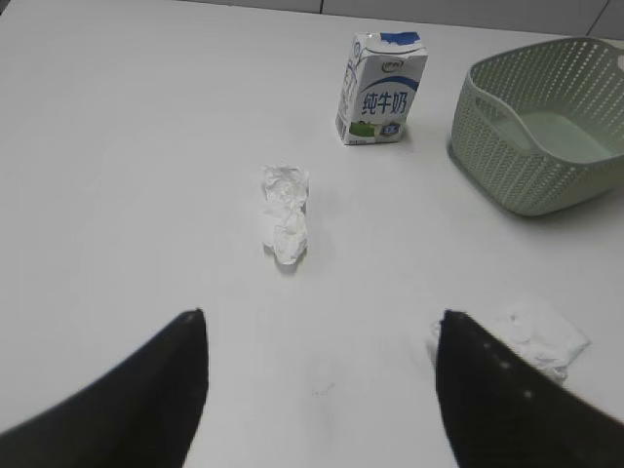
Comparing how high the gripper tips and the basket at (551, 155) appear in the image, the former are lower.
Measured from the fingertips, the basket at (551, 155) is 0.340m away.
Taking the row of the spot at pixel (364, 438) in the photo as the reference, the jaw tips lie above it.
